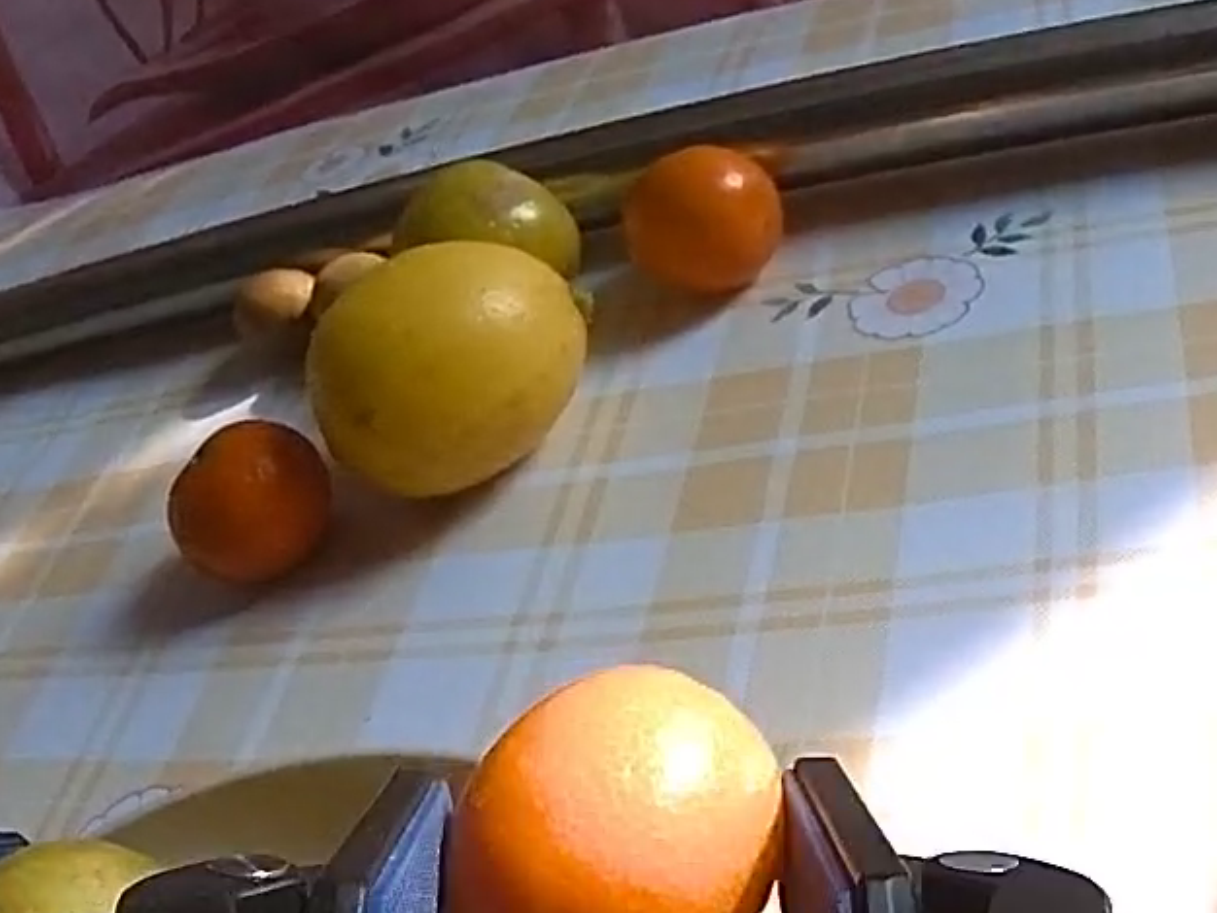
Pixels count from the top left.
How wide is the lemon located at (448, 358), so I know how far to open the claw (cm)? 6.3
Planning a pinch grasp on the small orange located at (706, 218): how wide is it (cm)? 3.8
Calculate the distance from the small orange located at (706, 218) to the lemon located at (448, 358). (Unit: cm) 7.7
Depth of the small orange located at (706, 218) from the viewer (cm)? 34.0
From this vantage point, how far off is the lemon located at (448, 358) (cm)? 30.3
